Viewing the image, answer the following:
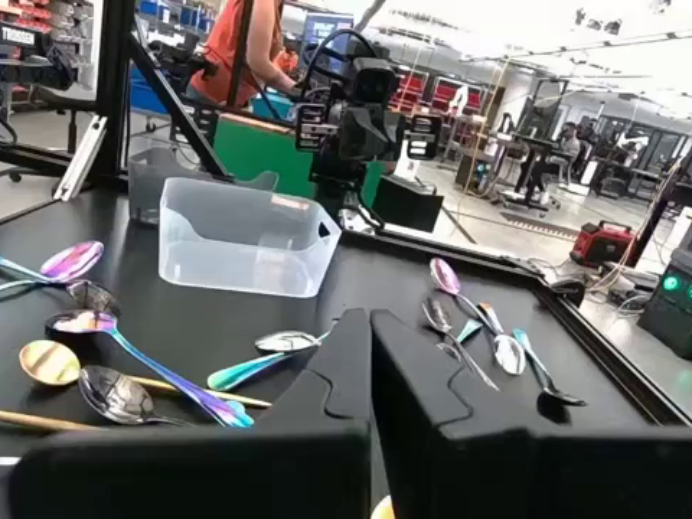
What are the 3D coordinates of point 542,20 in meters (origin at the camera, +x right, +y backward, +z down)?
(1.741, -4.242, -2.120)

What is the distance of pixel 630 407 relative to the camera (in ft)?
1.603

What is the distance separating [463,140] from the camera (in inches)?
182.24

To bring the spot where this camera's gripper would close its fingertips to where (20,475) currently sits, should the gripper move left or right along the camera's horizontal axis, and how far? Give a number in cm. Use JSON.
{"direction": "left", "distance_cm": 2.8}

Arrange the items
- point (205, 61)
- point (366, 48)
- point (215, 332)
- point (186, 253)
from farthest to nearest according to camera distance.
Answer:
point (205, 61) > point (366, 48) > point (186, 253) > point (215, 332)

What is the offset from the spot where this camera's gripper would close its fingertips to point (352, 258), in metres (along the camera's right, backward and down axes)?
(0.004, -0.565, -0.020)

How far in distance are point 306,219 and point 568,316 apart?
38.5 cm

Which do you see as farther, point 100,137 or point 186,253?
point 100,137

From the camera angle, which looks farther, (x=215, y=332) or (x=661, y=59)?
(x=661, y=59)

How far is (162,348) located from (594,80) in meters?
4.935

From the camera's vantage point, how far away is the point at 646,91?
4.261m

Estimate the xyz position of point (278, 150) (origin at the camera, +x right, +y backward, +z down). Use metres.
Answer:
(-0.248, -1.701, -0.398)

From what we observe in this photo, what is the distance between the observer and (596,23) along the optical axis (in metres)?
4.197

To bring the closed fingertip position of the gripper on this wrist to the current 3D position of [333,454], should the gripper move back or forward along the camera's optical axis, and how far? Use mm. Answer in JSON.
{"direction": "back", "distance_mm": 75}

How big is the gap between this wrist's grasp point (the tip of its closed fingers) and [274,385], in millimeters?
271

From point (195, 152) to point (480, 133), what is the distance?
417.8 cm

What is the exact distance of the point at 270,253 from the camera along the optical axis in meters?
0.492

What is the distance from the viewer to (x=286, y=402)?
0.211 feet

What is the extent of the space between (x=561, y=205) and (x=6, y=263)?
4805 mm

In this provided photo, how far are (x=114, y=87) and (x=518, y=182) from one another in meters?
4.445

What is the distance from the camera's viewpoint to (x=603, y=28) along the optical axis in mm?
4195

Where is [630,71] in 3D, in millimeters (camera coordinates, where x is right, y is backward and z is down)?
(2497, -4244, -1656)

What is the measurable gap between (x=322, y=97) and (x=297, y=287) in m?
0.236

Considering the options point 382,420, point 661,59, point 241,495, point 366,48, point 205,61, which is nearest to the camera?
point 241,495

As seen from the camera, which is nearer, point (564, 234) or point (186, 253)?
point (186, 253)

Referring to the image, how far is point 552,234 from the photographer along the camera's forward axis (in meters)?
4.233

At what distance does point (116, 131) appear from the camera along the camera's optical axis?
27.16 inches
